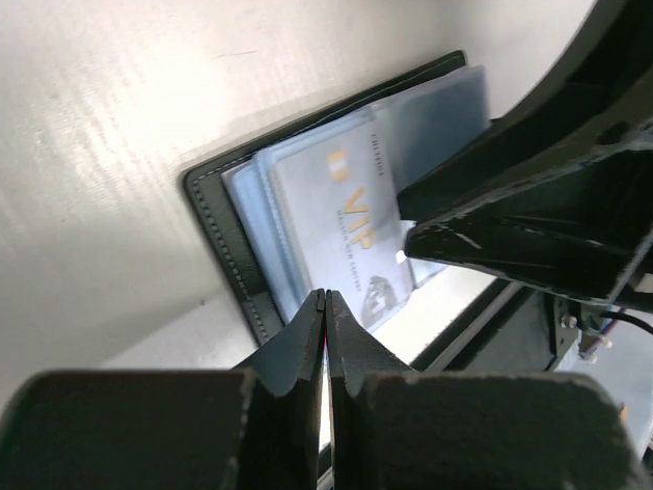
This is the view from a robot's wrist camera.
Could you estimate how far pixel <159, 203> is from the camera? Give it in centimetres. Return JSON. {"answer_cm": 12.7}
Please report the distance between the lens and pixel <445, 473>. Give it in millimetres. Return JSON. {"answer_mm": 28}
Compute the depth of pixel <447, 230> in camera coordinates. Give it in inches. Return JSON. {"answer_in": 6.3}
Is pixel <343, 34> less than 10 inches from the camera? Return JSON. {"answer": true}
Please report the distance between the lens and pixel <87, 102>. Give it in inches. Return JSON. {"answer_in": 4.4}
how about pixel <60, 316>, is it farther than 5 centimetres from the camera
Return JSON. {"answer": true}
